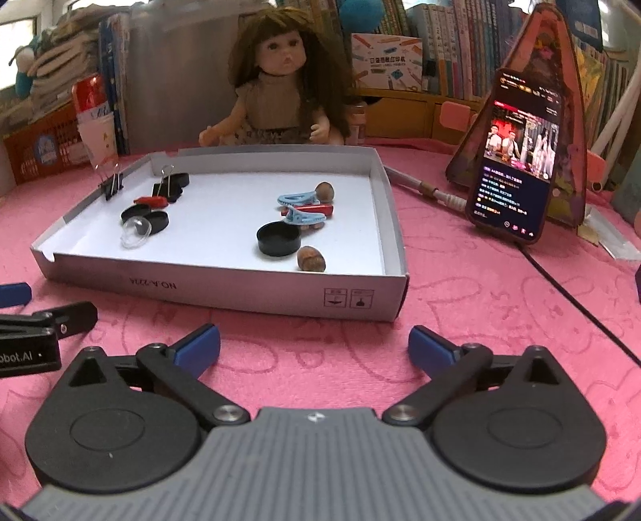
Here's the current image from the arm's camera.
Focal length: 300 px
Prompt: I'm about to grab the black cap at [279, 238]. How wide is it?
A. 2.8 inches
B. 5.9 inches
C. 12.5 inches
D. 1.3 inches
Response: D.

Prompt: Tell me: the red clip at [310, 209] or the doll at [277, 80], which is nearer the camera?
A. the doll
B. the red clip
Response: B.

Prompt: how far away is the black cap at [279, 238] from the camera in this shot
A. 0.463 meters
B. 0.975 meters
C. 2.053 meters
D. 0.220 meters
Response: D.

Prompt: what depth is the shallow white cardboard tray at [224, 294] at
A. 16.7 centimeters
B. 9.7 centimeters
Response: A.

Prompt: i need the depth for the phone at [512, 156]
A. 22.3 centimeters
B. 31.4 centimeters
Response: A.

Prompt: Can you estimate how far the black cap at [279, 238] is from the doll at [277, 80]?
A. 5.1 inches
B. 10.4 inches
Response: B.

